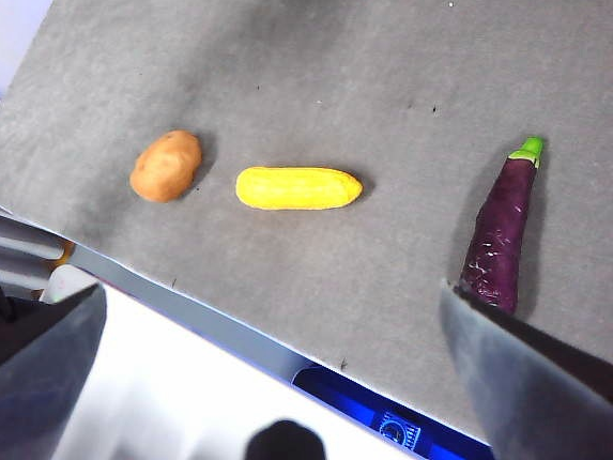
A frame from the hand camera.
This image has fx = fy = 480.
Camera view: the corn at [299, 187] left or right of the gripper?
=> Should be right.
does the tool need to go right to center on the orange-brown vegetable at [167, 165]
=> Nope
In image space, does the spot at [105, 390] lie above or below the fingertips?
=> The spot at [105, 390] appears below the fingertips in the photo.
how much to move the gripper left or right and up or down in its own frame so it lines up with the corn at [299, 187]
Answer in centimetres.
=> Move 1.9 centimetres right and 8.1 centimetres down.
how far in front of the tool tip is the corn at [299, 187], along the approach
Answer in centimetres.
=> Something like 32.8 centimetres.
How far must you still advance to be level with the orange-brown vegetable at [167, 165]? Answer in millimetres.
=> About 415 millimetres, forward only.
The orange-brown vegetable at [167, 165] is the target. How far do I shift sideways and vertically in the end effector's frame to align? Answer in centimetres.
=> Shift 12.5 centimetres left and 8.5 centimetres down.
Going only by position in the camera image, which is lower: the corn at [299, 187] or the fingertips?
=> In the camera image, the fingertips appear lower than the corn at [299, 187].
